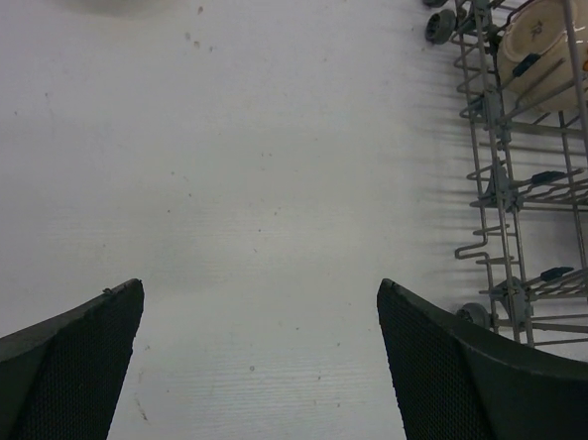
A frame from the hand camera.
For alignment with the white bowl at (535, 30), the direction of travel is right.
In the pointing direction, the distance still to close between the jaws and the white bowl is 298 millimetres.
